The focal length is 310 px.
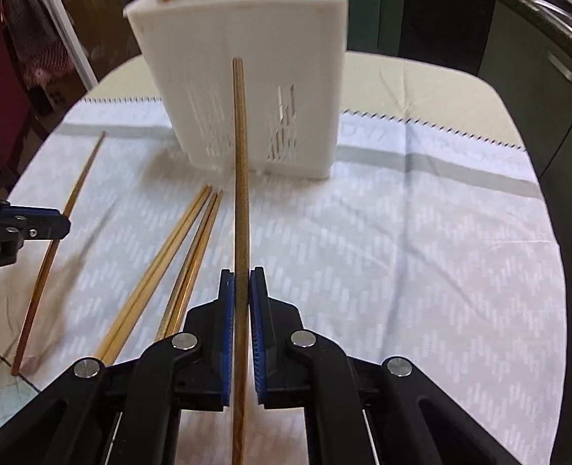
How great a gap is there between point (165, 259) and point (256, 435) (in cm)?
14.8

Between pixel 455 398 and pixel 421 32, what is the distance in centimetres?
139.2

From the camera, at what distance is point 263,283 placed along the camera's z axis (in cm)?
11.3

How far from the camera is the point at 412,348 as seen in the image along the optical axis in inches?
7.52

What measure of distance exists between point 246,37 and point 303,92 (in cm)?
5.2

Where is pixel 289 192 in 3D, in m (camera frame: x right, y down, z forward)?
(0.003, -0.033, 0.259)

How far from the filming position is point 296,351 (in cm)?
8.2

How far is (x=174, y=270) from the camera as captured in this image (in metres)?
0.23

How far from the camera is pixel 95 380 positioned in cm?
6.0

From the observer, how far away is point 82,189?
0.27m

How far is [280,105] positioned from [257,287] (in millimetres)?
137

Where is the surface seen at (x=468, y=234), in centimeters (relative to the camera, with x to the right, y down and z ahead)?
(15.6, 0.5, 23.2)

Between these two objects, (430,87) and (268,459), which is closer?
(268,459)

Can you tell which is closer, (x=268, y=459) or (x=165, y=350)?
(x=165, y=350)

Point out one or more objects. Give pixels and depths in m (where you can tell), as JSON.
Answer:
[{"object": "dark wooden chopstick", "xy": [239, 154]}, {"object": "white slotted plastic holder", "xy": [244, 74], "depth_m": 0.179}]

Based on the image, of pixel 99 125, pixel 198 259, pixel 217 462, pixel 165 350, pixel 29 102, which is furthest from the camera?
pixel 29 102

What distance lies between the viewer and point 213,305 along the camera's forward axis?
3.95 inches

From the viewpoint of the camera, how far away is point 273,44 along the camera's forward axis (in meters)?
0.16
